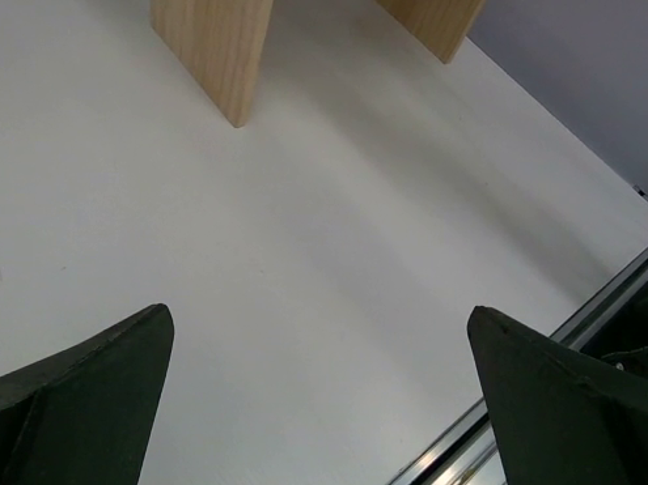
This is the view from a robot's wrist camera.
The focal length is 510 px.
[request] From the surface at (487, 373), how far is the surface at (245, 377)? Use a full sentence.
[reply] The distance from the surface at (487, 373) to the surface at (245, 377) is 317mm.
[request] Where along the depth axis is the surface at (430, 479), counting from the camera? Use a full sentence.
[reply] The z-distance from the camera to the surface at (430, 479) is 416mm.
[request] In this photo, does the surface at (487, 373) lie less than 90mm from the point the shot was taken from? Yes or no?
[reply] No
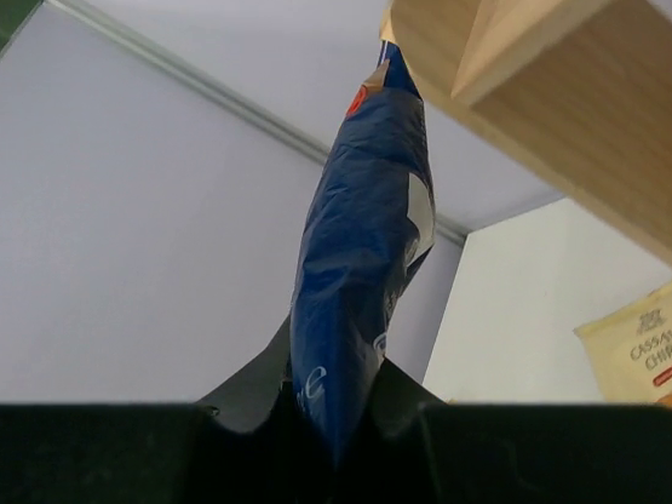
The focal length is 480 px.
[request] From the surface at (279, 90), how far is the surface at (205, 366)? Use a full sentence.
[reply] The distance from the surface at (279, 90) to the surface at (205, 366) is 510mm.
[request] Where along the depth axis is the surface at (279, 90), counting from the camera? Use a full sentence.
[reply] The z-distance from the camera to the surface at (279, 90) is 861mm.
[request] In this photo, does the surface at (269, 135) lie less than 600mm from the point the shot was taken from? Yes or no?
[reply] No
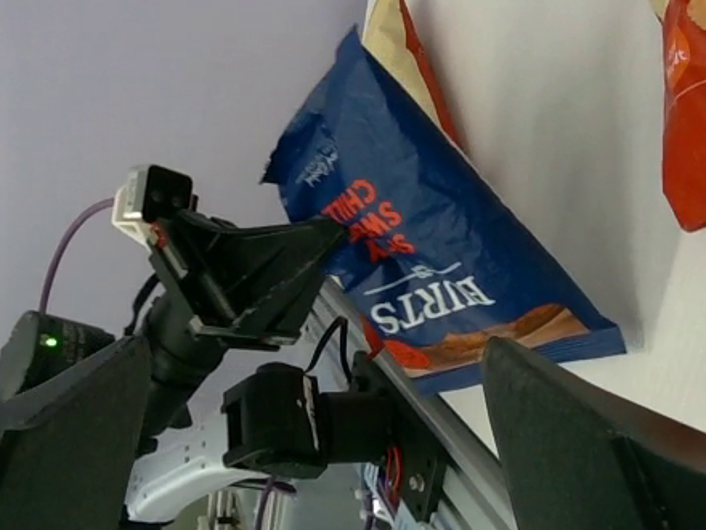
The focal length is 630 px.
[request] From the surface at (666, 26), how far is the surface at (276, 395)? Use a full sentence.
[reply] The distance from the surface at (666, 26) to the surface at (276, 395) is 371mm.
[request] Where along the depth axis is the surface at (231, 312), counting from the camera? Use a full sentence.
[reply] The z-distance from the camera to the surface at (231, 312) is 361mm.
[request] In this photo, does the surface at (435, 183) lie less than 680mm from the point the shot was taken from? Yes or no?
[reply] Yes
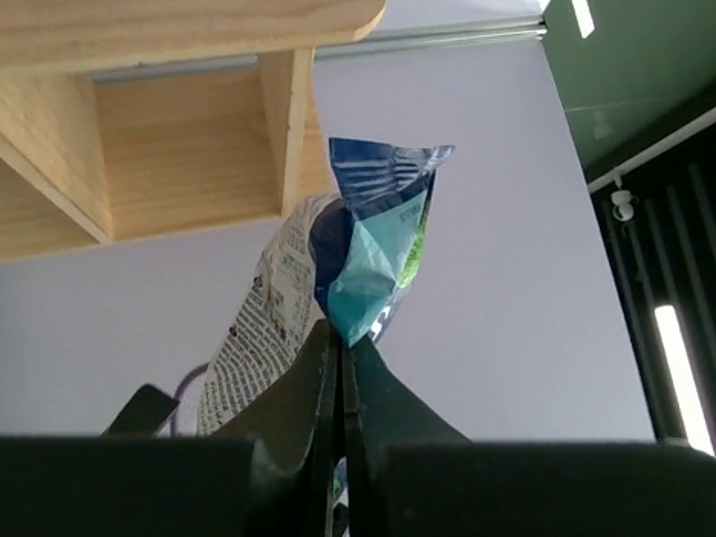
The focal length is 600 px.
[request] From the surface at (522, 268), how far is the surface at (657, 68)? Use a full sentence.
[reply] The distance from the surface at (522, 268) to the surface at (657, 68) is 1126mm.
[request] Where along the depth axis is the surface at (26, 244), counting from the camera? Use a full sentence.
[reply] The z-distance from the camera to the surface at (26, 244) is 683mm.
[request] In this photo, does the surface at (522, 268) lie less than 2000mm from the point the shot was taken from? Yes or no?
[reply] Yes
